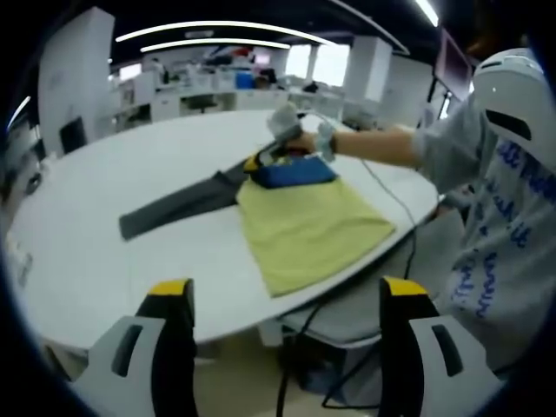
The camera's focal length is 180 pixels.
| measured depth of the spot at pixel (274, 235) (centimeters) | 37.0 |
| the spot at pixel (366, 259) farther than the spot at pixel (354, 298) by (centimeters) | 6.1 |
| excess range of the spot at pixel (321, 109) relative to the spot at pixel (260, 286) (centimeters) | 217.4 |
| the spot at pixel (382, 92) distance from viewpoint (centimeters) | 351.0 |
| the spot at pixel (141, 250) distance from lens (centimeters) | 28.2 |
